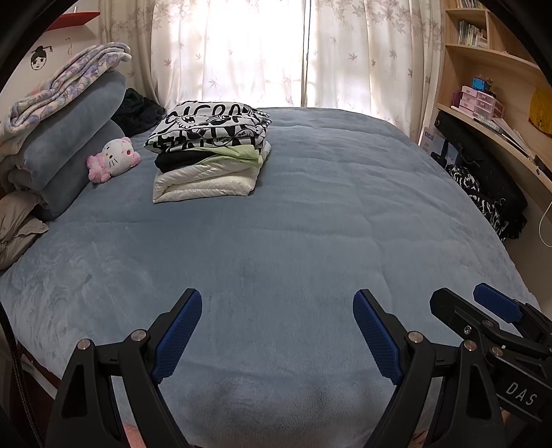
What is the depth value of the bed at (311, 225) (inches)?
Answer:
About 16.9 in.
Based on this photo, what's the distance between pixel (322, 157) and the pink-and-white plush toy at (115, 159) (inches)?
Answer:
It's about 29.0 in.
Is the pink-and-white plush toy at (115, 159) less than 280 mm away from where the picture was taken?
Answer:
No
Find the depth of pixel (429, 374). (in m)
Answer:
Pixel (429, 374) sits about 0.046 m away.
